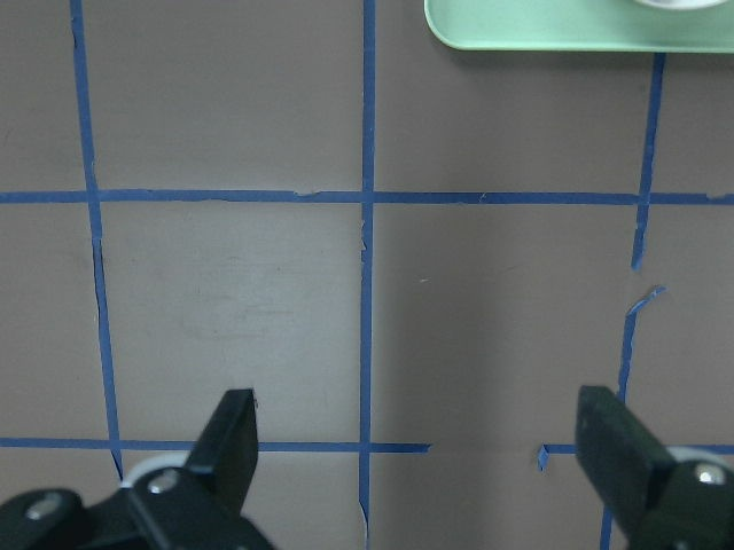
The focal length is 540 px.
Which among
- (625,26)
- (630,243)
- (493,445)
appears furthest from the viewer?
(493,445)

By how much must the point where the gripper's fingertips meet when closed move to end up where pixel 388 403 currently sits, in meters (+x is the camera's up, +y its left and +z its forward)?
(-0.082, 0.001, 0.334)

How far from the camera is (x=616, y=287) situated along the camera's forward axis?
0.47 meters

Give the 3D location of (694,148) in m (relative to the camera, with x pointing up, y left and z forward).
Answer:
(0.104, -0.266, 0.447)

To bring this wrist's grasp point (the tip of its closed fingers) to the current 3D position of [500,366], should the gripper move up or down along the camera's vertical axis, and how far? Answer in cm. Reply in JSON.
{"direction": "down", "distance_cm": 4.6}

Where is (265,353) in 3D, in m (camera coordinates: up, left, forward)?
(-0.073, 0.100, 0.484)

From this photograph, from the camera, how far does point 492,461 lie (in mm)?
504

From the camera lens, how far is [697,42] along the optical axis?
0.43 metres

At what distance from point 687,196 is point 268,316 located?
37.5 centimetres

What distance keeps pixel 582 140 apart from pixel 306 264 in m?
0.25

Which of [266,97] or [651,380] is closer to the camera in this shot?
[266,97]

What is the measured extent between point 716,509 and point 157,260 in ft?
1.49

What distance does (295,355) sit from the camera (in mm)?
484

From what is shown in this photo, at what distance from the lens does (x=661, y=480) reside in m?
0.11

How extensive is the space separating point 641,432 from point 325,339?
379 mm

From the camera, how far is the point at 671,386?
0.49m

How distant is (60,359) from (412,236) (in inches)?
13.28

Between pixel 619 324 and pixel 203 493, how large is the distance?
45.3 centimetres

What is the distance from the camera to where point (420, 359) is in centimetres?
48.5

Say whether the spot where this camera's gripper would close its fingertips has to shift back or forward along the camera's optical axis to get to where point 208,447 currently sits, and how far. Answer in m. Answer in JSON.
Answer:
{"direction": "back", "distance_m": 0.046}

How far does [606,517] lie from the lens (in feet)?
1.69

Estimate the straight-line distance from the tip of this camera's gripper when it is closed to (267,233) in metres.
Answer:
0.33

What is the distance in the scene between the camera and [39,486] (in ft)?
1.68

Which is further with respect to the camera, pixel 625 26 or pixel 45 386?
pixel 45 386

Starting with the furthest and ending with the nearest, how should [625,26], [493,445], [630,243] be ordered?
[493,445]
[630,243]
[625,26]

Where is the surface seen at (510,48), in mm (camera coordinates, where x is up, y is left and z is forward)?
(178, -106, 424)

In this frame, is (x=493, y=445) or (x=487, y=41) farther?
(x=493, y=445)
